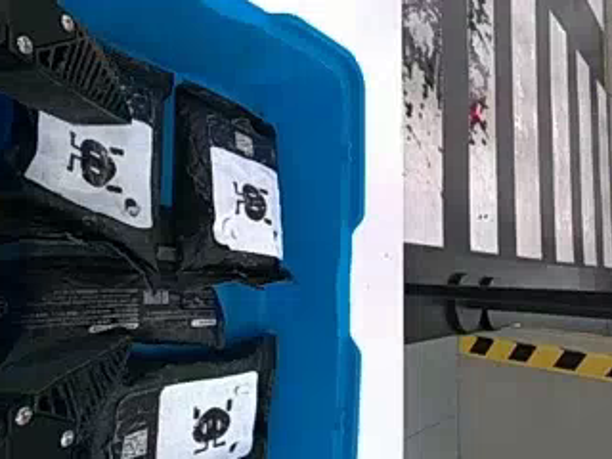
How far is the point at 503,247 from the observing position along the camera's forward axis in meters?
2.707

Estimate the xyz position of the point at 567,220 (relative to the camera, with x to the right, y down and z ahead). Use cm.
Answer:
(227.9, -7.6, 378.2)

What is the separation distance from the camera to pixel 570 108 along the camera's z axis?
407.4 cm

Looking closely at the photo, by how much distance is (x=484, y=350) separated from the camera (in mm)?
2082

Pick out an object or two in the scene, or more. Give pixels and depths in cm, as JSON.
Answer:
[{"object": "labelled packet", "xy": [96, 169], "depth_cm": 19.3}]

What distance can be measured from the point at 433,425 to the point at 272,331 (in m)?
1.941

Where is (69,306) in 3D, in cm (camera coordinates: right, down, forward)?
(-11.4, 3.7, 19.2)

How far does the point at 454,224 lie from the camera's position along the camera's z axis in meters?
2.233

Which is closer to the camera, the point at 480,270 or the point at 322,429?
the point at 322,429

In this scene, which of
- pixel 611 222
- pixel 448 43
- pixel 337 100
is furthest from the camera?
pixel 611 222

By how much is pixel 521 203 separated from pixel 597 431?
160.0cm

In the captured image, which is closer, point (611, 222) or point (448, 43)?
point (448, 43)

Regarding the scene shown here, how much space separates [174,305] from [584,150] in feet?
16.797

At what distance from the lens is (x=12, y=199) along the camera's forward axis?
0.167 metres

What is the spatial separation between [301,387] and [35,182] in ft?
0.671

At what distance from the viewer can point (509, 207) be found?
280.9cm

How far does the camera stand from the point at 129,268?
0.695 ft

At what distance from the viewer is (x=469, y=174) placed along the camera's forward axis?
7.870ft
